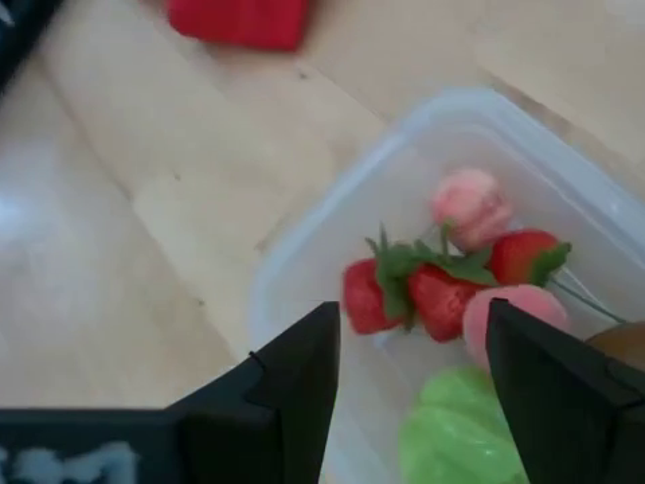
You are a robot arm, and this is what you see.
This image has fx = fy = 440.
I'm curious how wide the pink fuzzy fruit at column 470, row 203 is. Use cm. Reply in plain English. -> A gripper closing on the pink fuzzy fruit at column 470, row 203 needs an opening of about 3.1 centimeters.
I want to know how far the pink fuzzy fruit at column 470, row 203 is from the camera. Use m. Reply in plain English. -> The range from the camera to the pink fuzzy fruit at column 470, row 203 is 0.161 meters.
